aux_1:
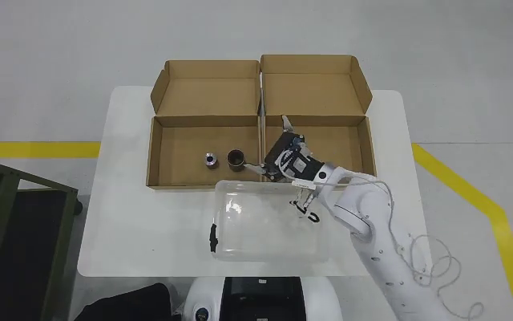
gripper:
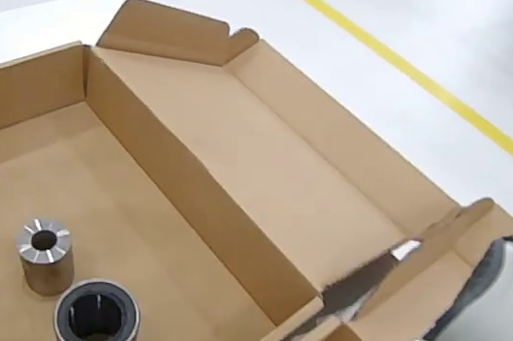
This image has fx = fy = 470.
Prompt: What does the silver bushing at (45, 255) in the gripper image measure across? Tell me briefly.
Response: Something like 0.034 meters.

